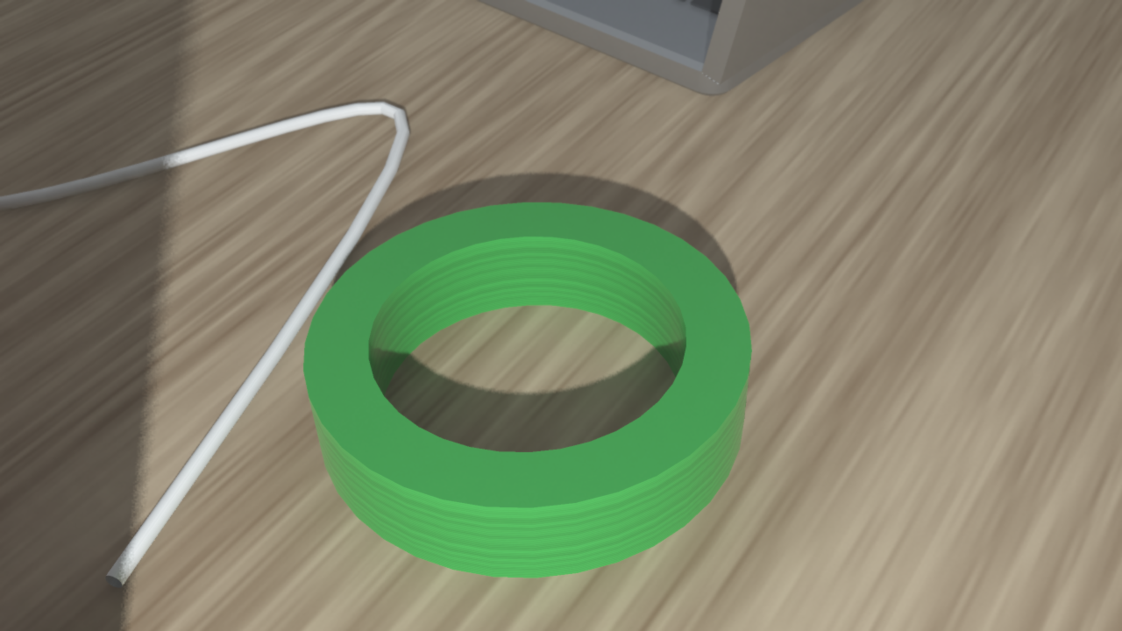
Estimate the camera's range to point x=648, y=593. I need it in cm. Format: JSON
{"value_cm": 25.5}
Tell me how far into the scene point x=249, y=334 sits, measured from the camera. I need it in cm. Format: JSON
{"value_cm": 32.2}
Give me the depth of point x=913, y=96. I need it in cm. Format: JSON
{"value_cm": 40.4}
How far back from the lens is point x=361, y=311, in cm? Format: JSON
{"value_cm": 29.1}
Looking at this photo, what's the depth of point x=374, y=208, in cm? Format: JSON
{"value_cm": 35.9}
Need to know how much deeper point x=749, y=11 is than point x=307, y=365. I need it in cm. Format: JSON
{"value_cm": 10.3}
What's the distance between point x=361, y=311 and point x=648, y=593, in cm? Format: JSON
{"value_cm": 9.8}
